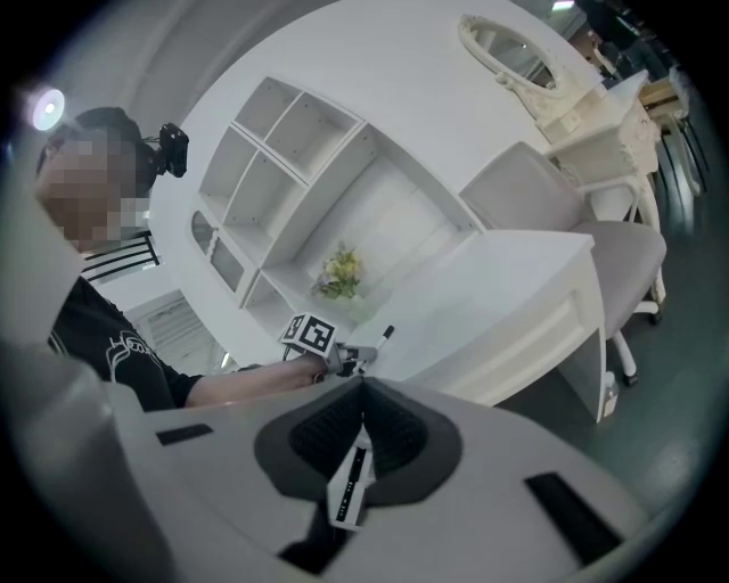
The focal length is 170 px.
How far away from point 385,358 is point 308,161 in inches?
35.99

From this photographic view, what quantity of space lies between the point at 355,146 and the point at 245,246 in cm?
62.8

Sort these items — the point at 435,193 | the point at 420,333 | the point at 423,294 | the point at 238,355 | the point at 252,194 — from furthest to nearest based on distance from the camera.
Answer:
the point at 238,355 → the point at 252,194 → the point at 435,193 → the point at 423,294 → the point at 420,333

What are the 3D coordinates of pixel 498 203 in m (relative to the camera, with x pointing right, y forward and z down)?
(0.580, 0.597, -0.391)

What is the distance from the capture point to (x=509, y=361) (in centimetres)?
20.0

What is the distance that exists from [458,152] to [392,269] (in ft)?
2.005

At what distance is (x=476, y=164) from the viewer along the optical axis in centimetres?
56.4

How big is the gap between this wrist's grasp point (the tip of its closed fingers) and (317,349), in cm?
19.5

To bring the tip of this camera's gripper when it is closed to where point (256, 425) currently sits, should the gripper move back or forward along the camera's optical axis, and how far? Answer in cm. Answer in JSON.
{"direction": "back", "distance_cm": 5.7}

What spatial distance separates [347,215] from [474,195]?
1.884 feet

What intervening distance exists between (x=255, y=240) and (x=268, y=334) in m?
0.480

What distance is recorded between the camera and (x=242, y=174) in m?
0.768

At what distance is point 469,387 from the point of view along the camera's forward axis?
228mm

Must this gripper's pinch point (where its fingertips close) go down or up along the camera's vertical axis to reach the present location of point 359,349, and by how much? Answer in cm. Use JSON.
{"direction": "down", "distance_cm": 6.6}

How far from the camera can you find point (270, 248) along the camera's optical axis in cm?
62.6

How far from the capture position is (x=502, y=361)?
7.96 inches

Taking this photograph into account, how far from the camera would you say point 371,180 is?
68.2 cm

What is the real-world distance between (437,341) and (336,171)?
62.4cm

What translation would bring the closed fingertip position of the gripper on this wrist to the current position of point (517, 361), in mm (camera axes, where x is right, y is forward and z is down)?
(233, 90, 52)

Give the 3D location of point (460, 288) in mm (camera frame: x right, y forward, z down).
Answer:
(201, 339, -7)

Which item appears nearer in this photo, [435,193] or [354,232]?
[435,193]

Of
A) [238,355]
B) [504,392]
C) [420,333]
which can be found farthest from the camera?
[238,355]

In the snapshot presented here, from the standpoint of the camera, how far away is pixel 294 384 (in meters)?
0.265

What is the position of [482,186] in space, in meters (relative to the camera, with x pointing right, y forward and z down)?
(0.501, 0.591, -0.458)

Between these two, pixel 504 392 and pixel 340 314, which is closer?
pixel 504 392

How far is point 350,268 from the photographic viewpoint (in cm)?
70.5
